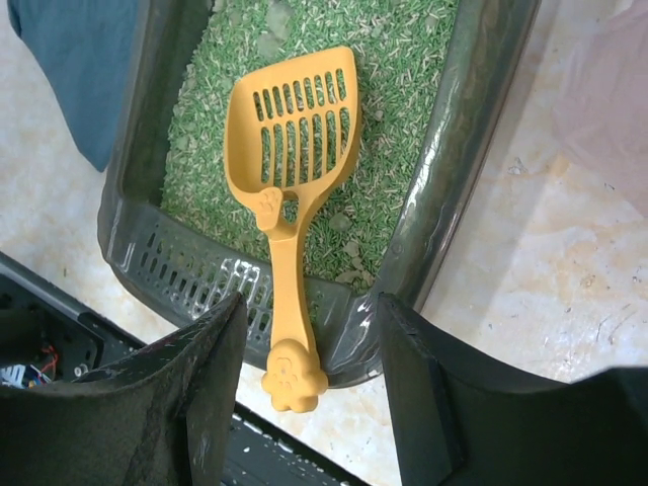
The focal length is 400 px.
- Which half of the photo, left or right, would you crop off to get rid of the part of the dark grey-green litter box located at (178, 270)? Answer in JSON.
- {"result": "left"}
- If the robot was trying to centre the dark grey-green litter box located at (178, 270), did its aim overshoot to the left? Answer in JSON.
- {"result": "no"}
